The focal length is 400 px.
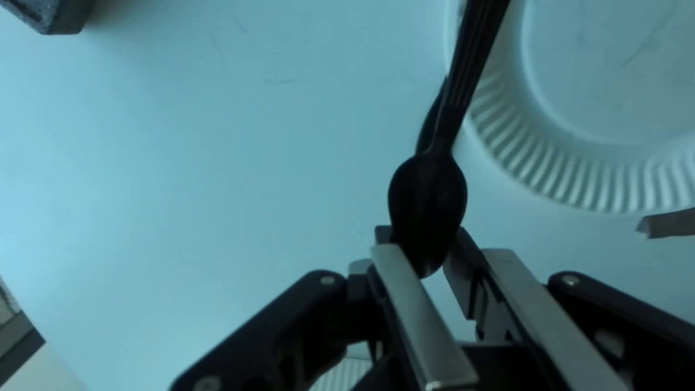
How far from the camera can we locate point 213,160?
0.269 m

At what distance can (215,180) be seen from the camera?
27.5 cm

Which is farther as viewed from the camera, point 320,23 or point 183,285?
point 183,285

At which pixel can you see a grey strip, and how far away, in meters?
(670, 222), 0.261 meters

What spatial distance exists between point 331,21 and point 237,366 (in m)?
0.197

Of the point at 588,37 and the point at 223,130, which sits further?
the point at 223,130

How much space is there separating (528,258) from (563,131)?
0.094m

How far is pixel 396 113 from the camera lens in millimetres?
244

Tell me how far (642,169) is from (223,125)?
0.260 metres

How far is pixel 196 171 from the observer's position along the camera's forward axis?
0.274m

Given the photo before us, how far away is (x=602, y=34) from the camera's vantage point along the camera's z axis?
21.6cm

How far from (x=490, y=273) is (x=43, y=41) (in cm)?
28.7

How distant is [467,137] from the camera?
9.74 inches

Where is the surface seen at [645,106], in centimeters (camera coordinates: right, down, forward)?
(17.1, -5.3, 23.1)

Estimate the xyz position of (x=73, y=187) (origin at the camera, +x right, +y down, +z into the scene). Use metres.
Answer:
(-0.199, -0.007, 0.287)

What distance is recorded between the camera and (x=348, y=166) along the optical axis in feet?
0.860

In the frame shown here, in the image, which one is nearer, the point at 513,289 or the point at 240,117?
the point at 513,289

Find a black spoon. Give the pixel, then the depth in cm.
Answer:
[448,125], 14.8 cm

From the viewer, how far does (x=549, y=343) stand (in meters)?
0.086
